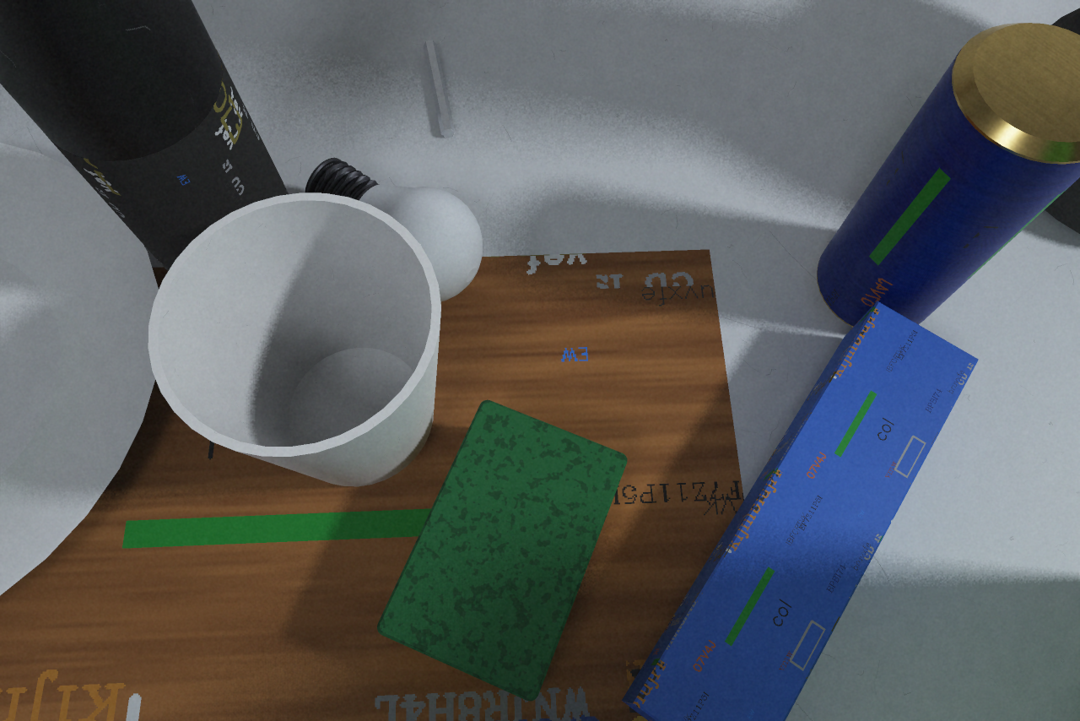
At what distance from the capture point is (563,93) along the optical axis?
1.319 feet

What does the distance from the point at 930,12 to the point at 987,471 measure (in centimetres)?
25.2

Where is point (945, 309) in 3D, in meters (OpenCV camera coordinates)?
(0.183, -0.023, 0.358)

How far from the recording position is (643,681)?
0.271 metres

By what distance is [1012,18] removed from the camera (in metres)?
0.423

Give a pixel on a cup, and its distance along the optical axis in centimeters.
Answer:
(303, 337), 32.3 centimeters

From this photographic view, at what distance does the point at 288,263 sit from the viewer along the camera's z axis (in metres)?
0.288

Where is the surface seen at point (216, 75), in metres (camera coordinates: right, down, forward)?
(-0.104, -0.091, 0.254)

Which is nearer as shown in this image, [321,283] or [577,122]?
[321,283]

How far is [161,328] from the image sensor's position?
0.247 m

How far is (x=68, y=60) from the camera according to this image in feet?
0.704

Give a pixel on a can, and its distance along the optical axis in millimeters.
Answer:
(962, 175), 251 millimeters

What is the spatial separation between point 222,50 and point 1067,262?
42.7cm

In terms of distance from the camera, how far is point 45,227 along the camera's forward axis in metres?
0.357

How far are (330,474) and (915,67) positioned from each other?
354mm

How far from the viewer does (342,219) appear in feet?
0.884

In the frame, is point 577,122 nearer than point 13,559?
No

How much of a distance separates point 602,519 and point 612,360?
87mm
